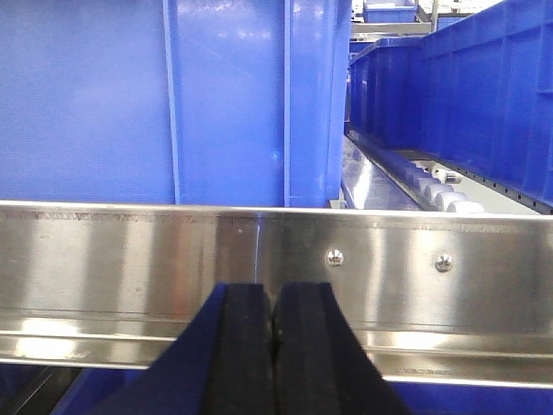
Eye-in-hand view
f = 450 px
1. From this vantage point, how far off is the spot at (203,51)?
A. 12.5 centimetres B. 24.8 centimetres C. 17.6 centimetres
B. 24.8 centimetres
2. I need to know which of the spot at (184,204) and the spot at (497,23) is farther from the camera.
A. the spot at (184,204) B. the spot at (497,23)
B. the spot at (497,23)
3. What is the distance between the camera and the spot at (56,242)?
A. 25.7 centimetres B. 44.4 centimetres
A. 25.7 centimetres
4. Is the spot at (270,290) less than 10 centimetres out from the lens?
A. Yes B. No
B. No
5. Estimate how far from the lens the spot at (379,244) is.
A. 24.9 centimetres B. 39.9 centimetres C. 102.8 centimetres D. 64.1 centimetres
A. 24.9 centimetres
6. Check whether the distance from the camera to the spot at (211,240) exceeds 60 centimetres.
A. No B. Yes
A. No
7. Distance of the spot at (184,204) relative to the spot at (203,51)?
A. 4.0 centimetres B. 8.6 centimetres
B. 8.6 centimetres
